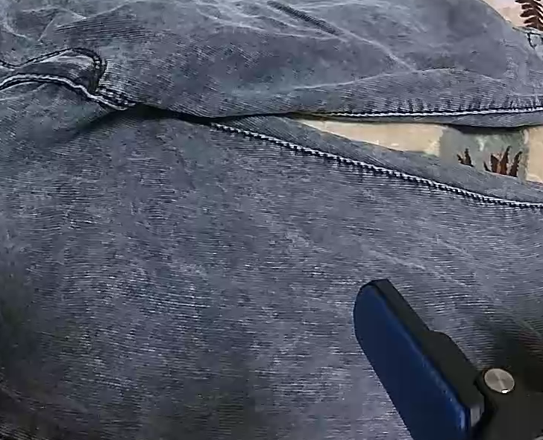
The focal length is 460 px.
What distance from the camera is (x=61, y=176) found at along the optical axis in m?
0.211

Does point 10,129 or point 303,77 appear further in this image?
point 303,77

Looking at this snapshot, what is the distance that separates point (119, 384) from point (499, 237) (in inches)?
8.74

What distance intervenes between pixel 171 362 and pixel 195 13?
0.607ft

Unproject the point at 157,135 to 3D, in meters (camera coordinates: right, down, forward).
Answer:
(-0.062, -0.046, 0.241)

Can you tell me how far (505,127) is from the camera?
12.25 inches

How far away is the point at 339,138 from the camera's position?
0.880ft

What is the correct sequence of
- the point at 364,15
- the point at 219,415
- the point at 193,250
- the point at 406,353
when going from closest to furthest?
the point at 406,353, the point at 219,415, the point at 193,250, the point at 364,15

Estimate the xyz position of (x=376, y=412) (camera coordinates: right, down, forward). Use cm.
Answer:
(4.9, 8.3, 18.3)

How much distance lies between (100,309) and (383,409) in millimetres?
129

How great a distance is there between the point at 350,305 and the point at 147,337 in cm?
9.4

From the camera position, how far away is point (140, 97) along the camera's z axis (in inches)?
8.53

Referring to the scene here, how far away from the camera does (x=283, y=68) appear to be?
0.860 feet

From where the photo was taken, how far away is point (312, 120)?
27.6 centimetres

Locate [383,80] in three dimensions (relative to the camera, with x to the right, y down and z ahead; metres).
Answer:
(0.074, -0.085, 0.278)

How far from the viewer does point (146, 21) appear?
0.222m

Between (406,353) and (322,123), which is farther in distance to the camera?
(322,123)

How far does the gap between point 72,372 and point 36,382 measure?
15mm

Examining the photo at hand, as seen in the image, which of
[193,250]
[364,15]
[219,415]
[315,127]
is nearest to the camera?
[219,415]

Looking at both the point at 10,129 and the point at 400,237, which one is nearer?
the point at 10,129

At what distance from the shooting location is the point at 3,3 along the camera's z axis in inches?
9.68

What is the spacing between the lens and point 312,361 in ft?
0.632

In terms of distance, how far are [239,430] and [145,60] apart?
0.586ft
